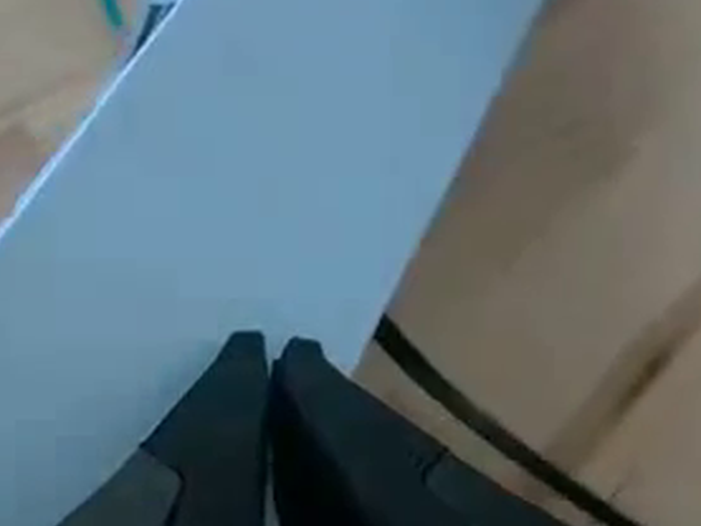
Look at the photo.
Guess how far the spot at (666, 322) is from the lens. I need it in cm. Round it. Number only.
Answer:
18
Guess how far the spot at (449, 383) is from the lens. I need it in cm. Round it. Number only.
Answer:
15
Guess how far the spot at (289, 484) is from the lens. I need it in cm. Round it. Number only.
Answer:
9
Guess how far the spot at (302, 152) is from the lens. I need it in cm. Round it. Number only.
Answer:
12
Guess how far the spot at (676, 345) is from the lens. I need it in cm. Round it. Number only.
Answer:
18
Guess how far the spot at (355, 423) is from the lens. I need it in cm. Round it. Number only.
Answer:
8
